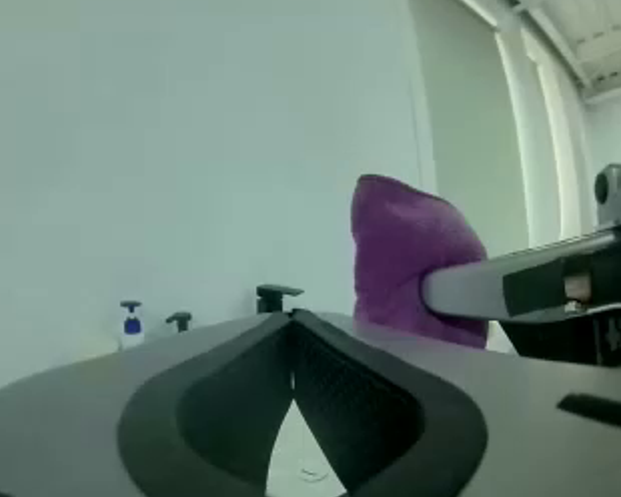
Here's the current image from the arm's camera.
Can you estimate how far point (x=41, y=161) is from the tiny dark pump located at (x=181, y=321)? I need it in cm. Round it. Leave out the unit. 43
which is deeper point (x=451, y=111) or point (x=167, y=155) point (x=451, y=111)
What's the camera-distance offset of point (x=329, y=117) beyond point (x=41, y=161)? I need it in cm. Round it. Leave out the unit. 35
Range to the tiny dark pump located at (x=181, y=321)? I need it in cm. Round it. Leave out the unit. 61
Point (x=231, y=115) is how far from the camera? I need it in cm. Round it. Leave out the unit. 63
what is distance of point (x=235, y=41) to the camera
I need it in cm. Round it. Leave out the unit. 61
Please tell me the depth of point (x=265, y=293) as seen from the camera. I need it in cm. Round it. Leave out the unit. 64
